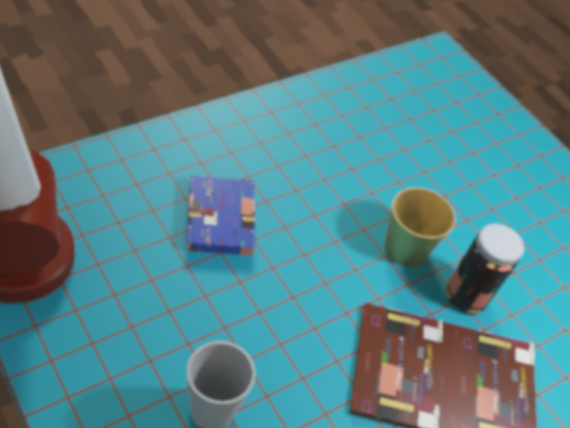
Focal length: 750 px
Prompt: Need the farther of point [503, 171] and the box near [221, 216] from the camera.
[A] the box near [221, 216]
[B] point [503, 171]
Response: [B]

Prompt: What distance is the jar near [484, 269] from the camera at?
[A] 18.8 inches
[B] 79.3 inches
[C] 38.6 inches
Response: [C]

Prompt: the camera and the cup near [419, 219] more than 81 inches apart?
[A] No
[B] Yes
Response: [A]

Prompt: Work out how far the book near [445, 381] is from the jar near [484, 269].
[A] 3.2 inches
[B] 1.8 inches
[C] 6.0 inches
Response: [C]

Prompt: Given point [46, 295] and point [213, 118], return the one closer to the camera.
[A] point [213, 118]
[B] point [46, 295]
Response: [B]

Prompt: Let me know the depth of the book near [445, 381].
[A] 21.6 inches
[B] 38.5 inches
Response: [B]

